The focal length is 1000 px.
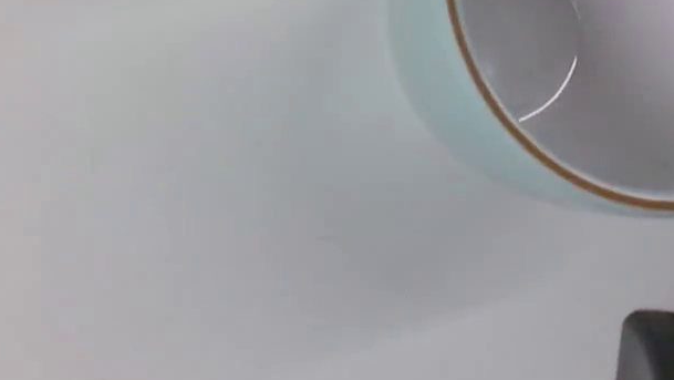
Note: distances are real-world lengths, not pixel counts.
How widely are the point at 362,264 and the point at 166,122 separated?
0.173 feet

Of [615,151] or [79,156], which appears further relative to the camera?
[615,151]

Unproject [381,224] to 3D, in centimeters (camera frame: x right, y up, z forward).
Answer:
(1.0, -0.8, 22.3)

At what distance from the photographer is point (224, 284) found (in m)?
0.21

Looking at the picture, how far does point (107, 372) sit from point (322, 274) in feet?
0.16

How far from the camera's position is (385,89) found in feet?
0.73

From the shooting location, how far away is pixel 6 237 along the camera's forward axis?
20.5cm

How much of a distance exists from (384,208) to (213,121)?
0.140 ft

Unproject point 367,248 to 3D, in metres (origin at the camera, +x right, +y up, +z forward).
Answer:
(0.007, -0.013, 0.222)

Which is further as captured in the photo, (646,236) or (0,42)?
(646,236)

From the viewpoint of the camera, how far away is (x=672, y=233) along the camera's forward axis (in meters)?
0.24

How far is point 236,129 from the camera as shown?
21.6cm

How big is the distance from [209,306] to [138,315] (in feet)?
0.05

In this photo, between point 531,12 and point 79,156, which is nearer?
point 79,156

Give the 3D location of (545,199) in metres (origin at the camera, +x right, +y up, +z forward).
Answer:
(0.048, -0.002, 0.231)

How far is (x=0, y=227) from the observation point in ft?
0.67

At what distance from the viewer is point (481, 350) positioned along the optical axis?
0.23 meters

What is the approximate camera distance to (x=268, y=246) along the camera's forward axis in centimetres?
21.7

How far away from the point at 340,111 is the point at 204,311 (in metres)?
0.05

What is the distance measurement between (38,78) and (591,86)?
125mm

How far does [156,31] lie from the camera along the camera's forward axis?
0.696 ft
